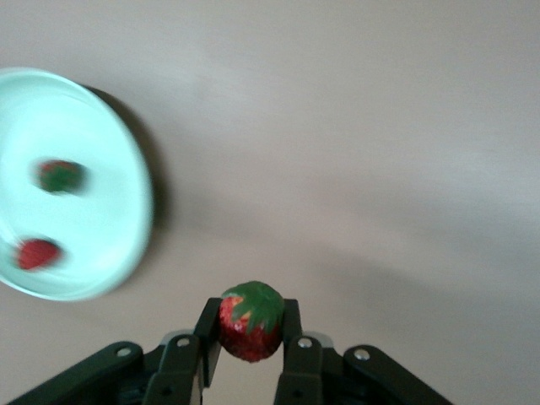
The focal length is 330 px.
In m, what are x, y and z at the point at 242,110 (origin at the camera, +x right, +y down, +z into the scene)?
(-0.024, -0.078, 0.264)

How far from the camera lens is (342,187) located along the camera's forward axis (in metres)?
0.263

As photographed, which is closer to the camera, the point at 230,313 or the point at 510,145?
the point at 230,313

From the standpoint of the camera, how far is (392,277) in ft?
0.885

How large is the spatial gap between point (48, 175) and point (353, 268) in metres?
0.264

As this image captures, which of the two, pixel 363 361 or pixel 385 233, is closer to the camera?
pixel 363 361

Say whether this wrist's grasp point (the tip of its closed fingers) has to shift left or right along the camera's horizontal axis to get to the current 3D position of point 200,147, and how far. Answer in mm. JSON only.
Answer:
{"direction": "left", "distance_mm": 50}

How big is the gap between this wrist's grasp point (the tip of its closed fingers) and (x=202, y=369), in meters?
0.048

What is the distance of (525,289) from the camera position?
0.837ft

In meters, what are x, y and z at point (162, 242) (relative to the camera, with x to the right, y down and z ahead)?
(-0.100, 0.033, 0.297)

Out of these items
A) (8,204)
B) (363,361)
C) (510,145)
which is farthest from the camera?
(8,204)

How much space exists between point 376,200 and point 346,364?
0.173m

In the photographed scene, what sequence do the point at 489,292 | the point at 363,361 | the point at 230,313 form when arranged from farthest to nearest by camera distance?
the point at 489,292, the point at 230,313, the point at 363,361

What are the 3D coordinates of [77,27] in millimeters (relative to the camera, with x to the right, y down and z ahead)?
(-165, -151, 273)

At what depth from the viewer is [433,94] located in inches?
9.48

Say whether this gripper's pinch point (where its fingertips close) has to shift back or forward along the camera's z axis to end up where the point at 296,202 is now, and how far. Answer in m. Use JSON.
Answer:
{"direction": "forward", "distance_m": 0.107}

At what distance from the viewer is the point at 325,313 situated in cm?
28.5

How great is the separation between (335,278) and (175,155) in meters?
0.173

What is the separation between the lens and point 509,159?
24.0cm

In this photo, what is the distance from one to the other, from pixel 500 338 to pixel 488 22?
243 mm

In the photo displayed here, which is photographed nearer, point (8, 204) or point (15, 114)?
point (15, 114)

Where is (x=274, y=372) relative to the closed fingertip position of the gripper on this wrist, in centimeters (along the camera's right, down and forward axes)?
(1.2, 9.3, 13.9)

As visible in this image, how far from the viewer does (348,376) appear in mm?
106

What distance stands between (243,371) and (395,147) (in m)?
0.243

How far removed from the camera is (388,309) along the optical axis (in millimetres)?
275

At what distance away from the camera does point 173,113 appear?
27.4 cm

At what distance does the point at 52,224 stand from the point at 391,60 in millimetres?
327
